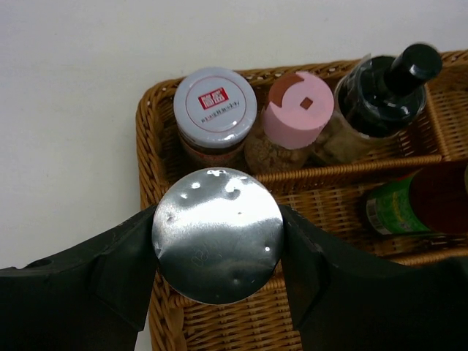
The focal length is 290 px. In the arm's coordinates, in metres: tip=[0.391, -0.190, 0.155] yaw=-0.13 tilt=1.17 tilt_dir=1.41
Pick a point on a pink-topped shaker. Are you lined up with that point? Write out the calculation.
Pink-topped shaker: at (298, 110)
Where the gripper would land if lowered straight down: (219, 211)
Gap right in the image ~ 0.056 m
Gap up in the image ~ 0.075 m
Image right, in the arm's axes = (cos(yaw), sin(yaw)) = (cos(-0.13), sin(-0.13)) = (0.992, -0.130)
Image up, in the arm's axes = (-sin(yaw), cos(yaw)) = (0.130, 0.992)
Move = gap right * image right + gap up * image up = 0.056 * (0.992, -0.130) + 0.075 * (0.130, 0.992) = (0.065, 0.067) m
New position = tip + move = (0.391, -0.190) + (0.065, 0.067) = (0.456, -0.123) m
Length of the move = sqrt(0.065**2 + 0.067**2) = 0.093 m
Lined up (within 0.02 m)? 0.093 >= 0.02, so no
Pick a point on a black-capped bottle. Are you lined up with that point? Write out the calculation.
Black-capped bottle: at (380, 96)
Where the gripper would land if lowered straight down: (219, 211)
Gap right in the image ~ 0.113 m
Gap up in the image ~ 0.085 m
Image right, in the arm's axes = (cos(yaw), sin(yaw)) = (cos(-0.13), sin(-0.13)) = (0.992, -0.130)
Image up, in the arm's axes = (-sin(yaw), cos(yaw)) = (0.130, 0.992)
Move = gap right * image right + gap up * image up = 0.113 * (0.992, -0.130) + 0.085 * (0.130, 0.992) = (0.123, 0.070) m
New position = tip + move = (0.391, -0.190) + (0.123, 0.070) = (0.514, -0.120) m
Length of the move = sqrt(0.123**2 + 0.070**2) = 0.142 m
Lined up (within 0.02 m)? 0.142 >= 0.02, so no
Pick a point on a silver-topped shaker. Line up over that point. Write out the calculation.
Silver-topped shaker: at (217, 234)
Where the gripper would land if lowered straight down: (219, 211)
Gap right in the image ~ -0.002 m
Gap up in the image ~ -0.014 m
Image right, in the arm's axes = (cos(yaw), sin(yaw)) = (cos(-0.13), sin(-0.13)) = (0.992, -0.130)
Image up, in the arm's axes = (-sin(yaw), cos(yaw)) = (0.130, 0.992)
Move = gap right * image right + gap up * image up = -0.002 * (0.992, -0.130) + (-0.014) * (0.130, 0.992) = (-0.004, -0.014) m
New position = tip + move = (0.391, -0.190) + (-0.004, -0.014) = (0.387, -0.204) m
Length of the move = sqrt((-0.004)**2 + (-0.014)**2) = 0.015 m
Lined up to begin with (within 0.02 m)? 0.015 < 0.02, so yes
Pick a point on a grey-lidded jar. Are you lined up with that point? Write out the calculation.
Grey-lidded jar: at (216, 103)
Where the gripper would land if lowered straight down: (219, 211)
Gap right in the image ~ 0.000 m
Gap up in the image ~ 0.086 m
Image right, in the arm's axes = (cos(yaw), sin(yaw)) = (cos(-0.13), sin(-0.13)) = (0.992, -0.130)
Image up, in the arm's axes = (-sin(yaw), cos(yaw)) = (0.130, 0.992)
Move = gap right * image right + gap up * image up = 0.000 * (0.992, -0.130) + 0.086 * (0.130, 0.992) = (0.011, 0.085) m
New position = tip + move = (0.391, -0.190) + (0.011, 0.085) = (0.402, -0.105) m
Length of the move = sqrt(0.011**2 + 0.085**2) = 0.086 m
Lined up (within 0.02 m)? 0.086 >= 0.02, so no
